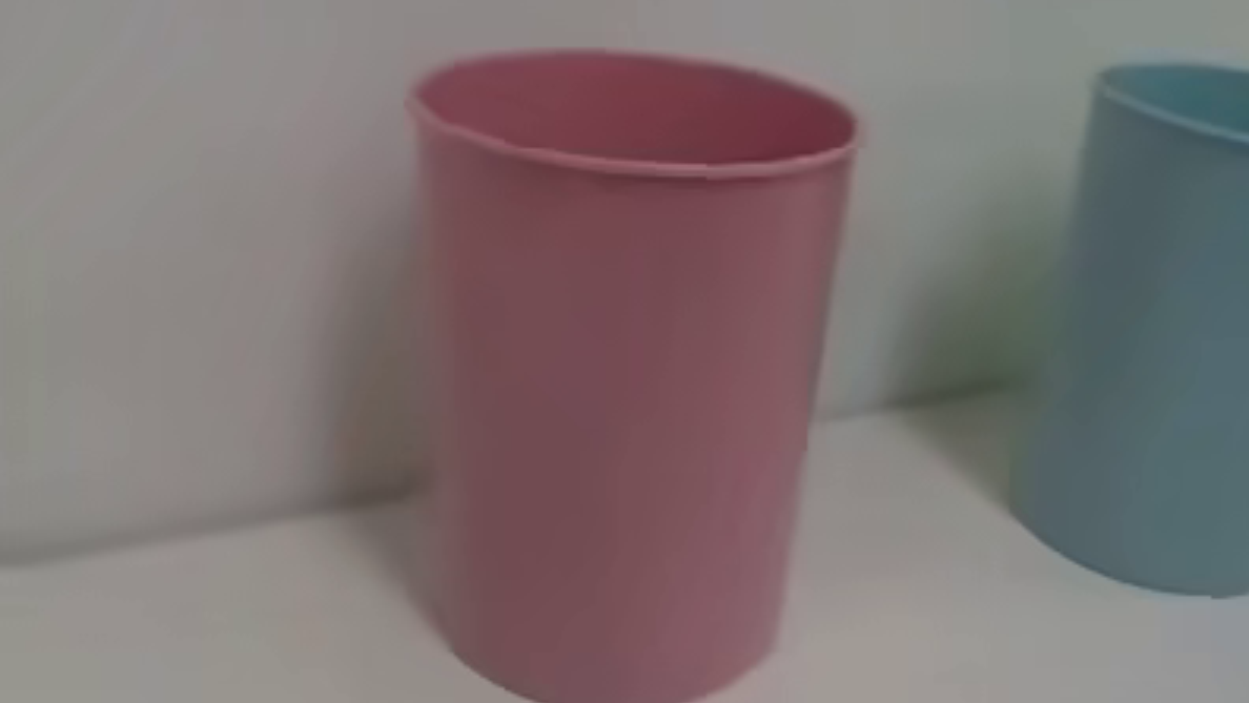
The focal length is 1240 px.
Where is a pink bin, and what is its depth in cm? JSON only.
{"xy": [629, 319], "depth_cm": 40.5}
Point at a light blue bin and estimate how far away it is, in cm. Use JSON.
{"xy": [1222, 294], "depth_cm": 53.2}
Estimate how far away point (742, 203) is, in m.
0.39
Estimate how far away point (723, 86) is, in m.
0.52
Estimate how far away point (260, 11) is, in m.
0.49
